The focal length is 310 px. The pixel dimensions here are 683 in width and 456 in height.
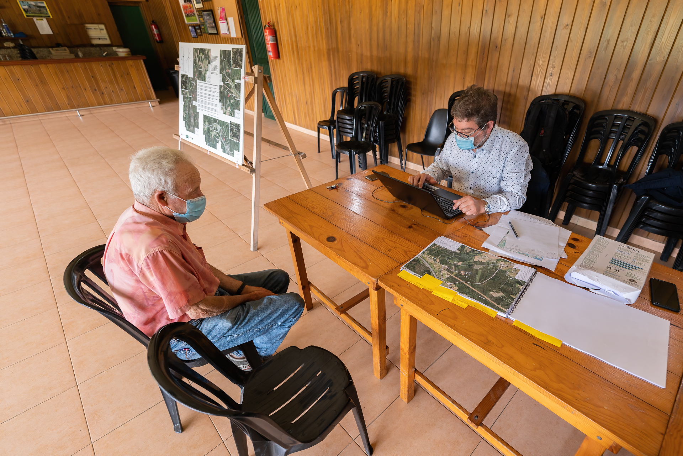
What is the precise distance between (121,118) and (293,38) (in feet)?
15.8

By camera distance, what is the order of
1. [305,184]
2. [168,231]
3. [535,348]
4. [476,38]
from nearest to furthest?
[535,348]
[168,231]
[476,38]
[305,184]

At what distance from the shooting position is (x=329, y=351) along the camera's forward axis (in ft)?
4.08

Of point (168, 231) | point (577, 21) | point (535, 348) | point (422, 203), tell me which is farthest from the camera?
point (577, 21)

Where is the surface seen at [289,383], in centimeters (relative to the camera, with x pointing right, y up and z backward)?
(-20, -59, -116)

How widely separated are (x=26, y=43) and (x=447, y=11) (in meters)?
9.91

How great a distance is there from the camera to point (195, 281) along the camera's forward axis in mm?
1157

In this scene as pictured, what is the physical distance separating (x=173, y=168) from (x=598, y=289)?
155 centimetres

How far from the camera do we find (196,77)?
115 inches

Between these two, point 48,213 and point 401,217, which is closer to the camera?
point 401,217

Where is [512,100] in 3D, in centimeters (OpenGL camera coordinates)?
(163, 122, -294)

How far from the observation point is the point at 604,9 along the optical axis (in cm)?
222

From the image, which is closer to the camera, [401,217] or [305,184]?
[401,217]

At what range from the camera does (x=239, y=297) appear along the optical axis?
1382 millimetres

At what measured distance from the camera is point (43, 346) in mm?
1908

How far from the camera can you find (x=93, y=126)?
659 cm

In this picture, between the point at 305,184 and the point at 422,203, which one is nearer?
the point at 422,203

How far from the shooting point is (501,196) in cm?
153

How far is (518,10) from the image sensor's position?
2615mm

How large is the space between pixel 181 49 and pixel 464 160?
3035 millimetres

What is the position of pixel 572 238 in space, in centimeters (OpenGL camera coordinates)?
(95, -4, -127)

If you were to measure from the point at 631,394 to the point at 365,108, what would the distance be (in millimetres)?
3413

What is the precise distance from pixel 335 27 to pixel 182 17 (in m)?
6.03
